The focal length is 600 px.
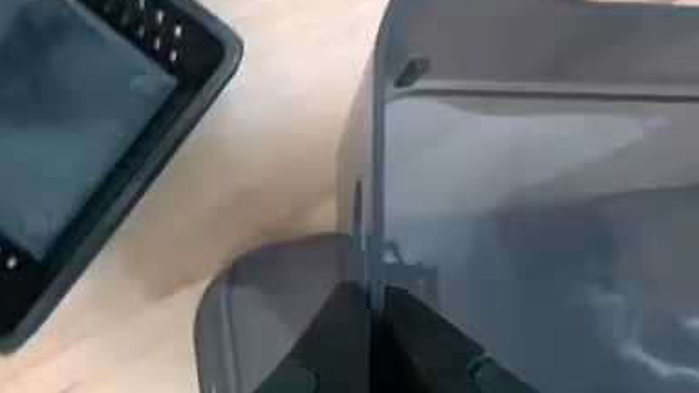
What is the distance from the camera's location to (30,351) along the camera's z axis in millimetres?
220

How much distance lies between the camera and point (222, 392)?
0.767 ft

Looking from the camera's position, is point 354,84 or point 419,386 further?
point 354,84

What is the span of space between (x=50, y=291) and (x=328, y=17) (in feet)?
0.479

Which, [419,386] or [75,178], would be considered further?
[75,178]

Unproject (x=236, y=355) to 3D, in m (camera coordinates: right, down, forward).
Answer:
(-0.045, 0.064, 0.235)

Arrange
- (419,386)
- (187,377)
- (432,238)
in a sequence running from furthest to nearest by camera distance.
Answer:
(187,377)
(432,238)
(419,386)

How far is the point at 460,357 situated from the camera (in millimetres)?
75

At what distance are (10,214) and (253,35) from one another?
115 mm

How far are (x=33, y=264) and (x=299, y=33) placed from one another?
13.3cm

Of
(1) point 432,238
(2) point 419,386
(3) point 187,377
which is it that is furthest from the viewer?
(3) point 187,377

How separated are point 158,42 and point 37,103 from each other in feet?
0.172

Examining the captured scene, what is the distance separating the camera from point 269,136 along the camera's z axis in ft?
0.777

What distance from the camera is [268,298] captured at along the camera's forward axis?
237 millimetres

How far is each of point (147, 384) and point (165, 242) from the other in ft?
0.190

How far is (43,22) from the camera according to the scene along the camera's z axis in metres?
0.212

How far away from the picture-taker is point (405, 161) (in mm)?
199

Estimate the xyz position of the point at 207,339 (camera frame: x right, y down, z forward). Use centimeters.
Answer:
(-5.7, 5.7, 23.4)

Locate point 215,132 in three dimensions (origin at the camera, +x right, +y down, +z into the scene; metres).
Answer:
(-0.053, -0.025, 0.231)

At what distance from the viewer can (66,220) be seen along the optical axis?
219 mm

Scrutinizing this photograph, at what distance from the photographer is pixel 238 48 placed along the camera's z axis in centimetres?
17.9

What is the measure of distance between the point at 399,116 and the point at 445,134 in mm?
17

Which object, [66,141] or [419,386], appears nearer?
[419,386]
